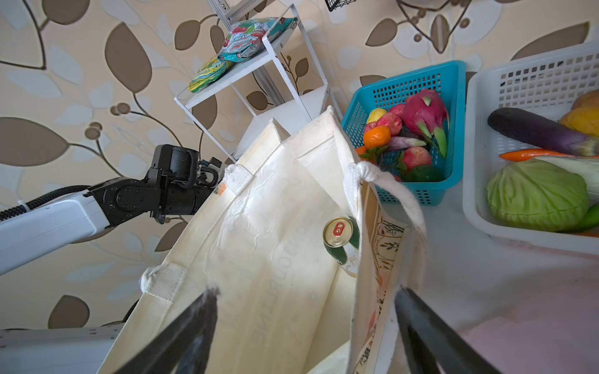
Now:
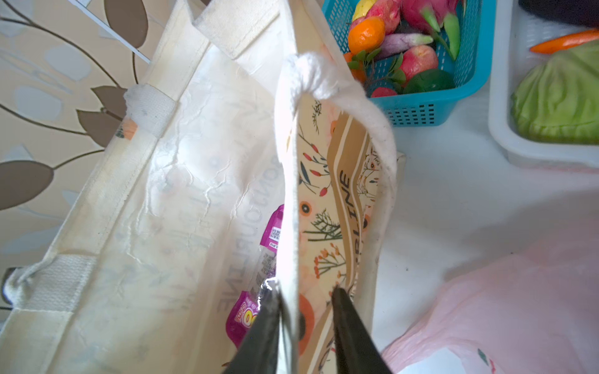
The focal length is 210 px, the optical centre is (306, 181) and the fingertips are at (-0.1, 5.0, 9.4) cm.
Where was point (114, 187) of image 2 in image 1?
[204, 224]
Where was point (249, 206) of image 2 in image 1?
[282, 254]
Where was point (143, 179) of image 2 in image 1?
[221, 221]
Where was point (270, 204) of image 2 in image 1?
[298, 254]
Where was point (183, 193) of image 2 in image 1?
[241, 235]
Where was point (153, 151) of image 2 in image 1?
[231, 204]
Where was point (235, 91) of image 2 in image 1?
[288, 171]
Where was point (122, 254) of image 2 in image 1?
[200, 271]
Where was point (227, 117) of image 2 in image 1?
[280, 186]
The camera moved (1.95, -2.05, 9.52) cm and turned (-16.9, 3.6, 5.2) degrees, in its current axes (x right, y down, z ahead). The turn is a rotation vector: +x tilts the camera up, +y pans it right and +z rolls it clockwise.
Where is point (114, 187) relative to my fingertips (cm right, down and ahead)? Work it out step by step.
In image 1: (204, 224)
Lens distortion: small
Corrected for the turn = (204, 224) rotated by (16.9, -3.6, -5.2) degrees = (191, 172)
Shift in x = 191 - 114 = 77 px
Pixels from centre = 191 - 306 = -115 px
Depth = (focal length * move right - pixels from centre * move ahead) / shift = (210 * 1.95 - (-115) * 9.52) / 77 = (409.5 - (-1094.8)) / 77 = 1504.3 / 77 = 19.5 cm
Right of the camera = (x - centre x) * depth / focal length = (114 - 306) * 19.5 / 210 = -17.8 cm
Down from the camera = (y - centre y) * depth / focal length = (187 - 181) * 19.5 / 210 = 0.6 cm
From the fingertips = (right, down, depth) - fingertips = (-17.8, 0.6, 19.5) - (-0.1, 5.0, 9.4) = (-17.7, -4.4, 10.1) cm
Is that point where the fingertips would close? no
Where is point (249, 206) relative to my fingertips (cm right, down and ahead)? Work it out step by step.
In image 1: (282, 254)
Lens distortion: small
Corrected for the turn = (282, 254) rotated by (16.9, -3.6, -5.2) degrees = (274, 192)
Shift in x = 274 - 249 = 25 px
Pixels from centre = 274 - 306 = -32 px
Depth = (focal length * move right - pixels from centre * move ahead) / shift = (210 * 1.95 - (-32) * 9.52) / 25 = (409.5 - (-304.64)) / 25 = 714.14 / 25 = 28.6 cm
Right of the camera ≈ -7.8 cm
Down from the camera ≈ 3.2 cm
From the fingertips = (right, down, depth) - fingertips = (-7.8, 3.2, 28.6) - (-0.1, 5.0, 9.4) = (-7.7, -1.8, 19.2) cm
Is that point where the fingertips would close? no
